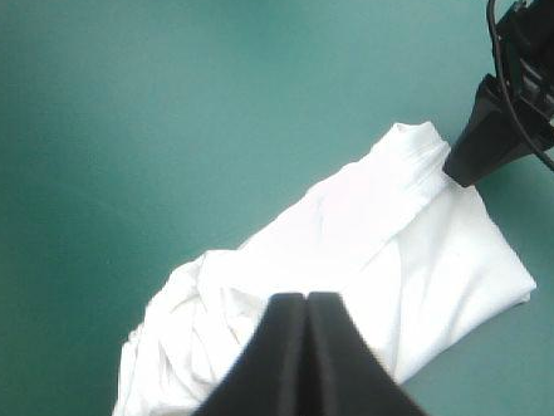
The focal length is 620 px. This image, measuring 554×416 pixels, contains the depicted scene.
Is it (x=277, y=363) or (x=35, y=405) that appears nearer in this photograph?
(x=277, y=363)

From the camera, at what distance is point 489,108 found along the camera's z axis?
0.38 meters

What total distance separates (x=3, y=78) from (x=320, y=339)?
509 millimetres

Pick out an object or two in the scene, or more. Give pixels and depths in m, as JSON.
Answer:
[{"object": "T-shirt", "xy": [408, 243], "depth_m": 0.450}]

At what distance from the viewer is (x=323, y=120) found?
497mm

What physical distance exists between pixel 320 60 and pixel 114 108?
17.5 centimetres

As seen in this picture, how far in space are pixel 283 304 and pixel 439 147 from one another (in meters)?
0.39

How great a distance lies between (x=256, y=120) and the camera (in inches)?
19.70

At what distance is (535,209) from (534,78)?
0.14m

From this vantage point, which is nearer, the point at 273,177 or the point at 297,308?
the point at 297,308

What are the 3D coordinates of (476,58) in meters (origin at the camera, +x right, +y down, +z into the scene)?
(0.167, -0.125, 0.509)

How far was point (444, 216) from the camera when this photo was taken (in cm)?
45.6

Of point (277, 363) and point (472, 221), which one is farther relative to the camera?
point (472, 221)

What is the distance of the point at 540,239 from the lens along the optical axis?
44.9cm

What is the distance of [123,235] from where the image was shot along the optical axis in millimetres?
472

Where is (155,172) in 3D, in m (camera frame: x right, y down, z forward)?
(-0.095, -0.028, 0.489)

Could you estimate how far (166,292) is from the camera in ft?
1.37

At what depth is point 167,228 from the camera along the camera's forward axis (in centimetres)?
47.2
